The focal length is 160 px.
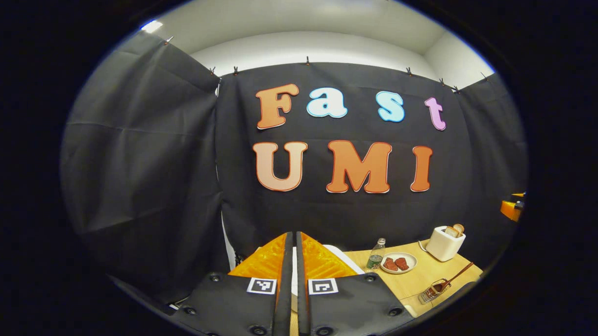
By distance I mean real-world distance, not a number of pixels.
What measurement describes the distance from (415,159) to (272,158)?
0.87 metres

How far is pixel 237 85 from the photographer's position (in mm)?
955

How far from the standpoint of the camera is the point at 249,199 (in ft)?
3.21

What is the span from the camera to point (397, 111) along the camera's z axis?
769 mm

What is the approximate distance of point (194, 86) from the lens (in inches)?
28.23

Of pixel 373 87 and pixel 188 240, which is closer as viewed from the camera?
pixel 188 240

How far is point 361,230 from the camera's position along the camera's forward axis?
80.4 centimetres

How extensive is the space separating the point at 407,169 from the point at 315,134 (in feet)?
1.94

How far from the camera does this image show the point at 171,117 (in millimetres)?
584

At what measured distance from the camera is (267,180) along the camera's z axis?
36.22 inches

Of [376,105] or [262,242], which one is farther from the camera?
[262,242]

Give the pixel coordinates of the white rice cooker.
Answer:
(341, 256)

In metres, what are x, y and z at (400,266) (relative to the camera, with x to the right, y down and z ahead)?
(0.478, 0.510, 0.468)

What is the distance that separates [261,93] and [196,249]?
1.19 metres

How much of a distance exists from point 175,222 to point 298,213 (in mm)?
697

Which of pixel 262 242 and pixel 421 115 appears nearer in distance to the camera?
pixel 421 115

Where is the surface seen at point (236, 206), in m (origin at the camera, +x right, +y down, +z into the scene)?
(-0.419, 0.300, 0.976)

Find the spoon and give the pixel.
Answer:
[461, 271]

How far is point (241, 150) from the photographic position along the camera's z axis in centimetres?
96.7
